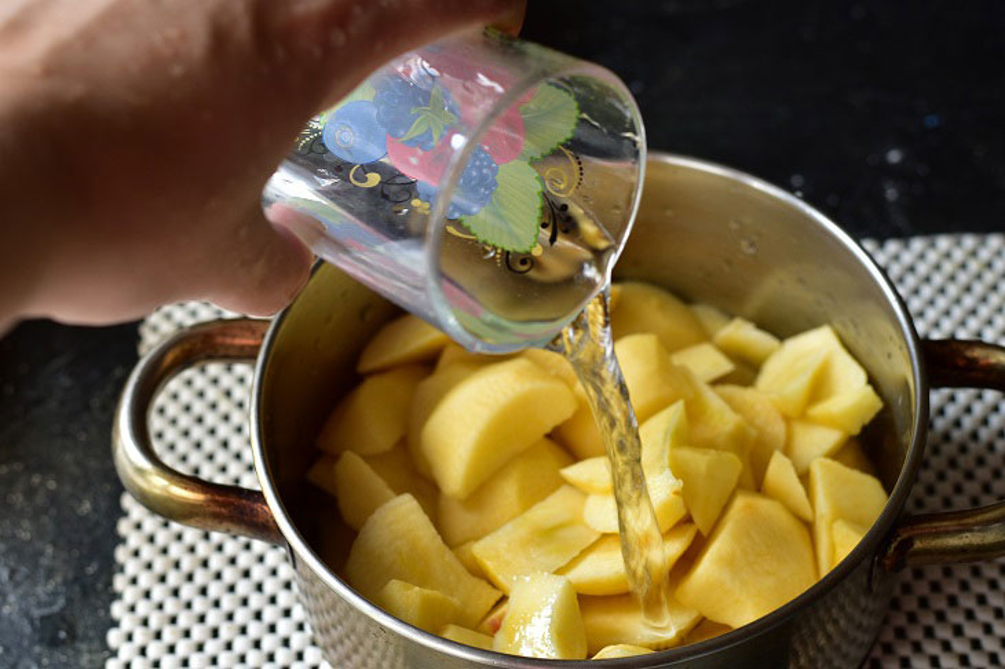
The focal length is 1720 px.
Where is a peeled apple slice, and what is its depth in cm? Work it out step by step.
Location: (492, 421)
Opposite edges: (430, 467), (552, 376)
Size in pixels = sqrt((552 - 430)^2 + (467 - 376)^2) = 152 px
True size: about 4.9 cm
Depth = focal length * true size / size in pixels = 1720 * 4.9 / 152 = 55.4 cm
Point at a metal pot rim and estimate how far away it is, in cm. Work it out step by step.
Location: (675, 653)
Opposite edges: (300, 559), (928, 388)
Size in pixels = sqrt((928 - 300)^2 + (559 - 388)^2) = 651 px
True size: about 18.0 cm
Depth = focal length * true size / size in pixels = 1720 * 18.0 / 651 = 47.6 cm
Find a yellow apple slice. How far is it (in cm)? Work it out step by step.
Location: (413, 559)
Opposite edges: (360, 530), (493, 603)
Size in pixels = sqrt((493 - 360)^2 + (603 - 530)^2) = 152 px
True size: about 4.6 cm
Depth = focal length * true size / size in pixels = 1720 * 4.6 / 152 = 52.1 cm
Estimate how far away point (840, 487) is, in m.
0.534
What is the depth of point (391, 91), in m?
0.462
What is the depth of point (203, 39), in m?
0.400
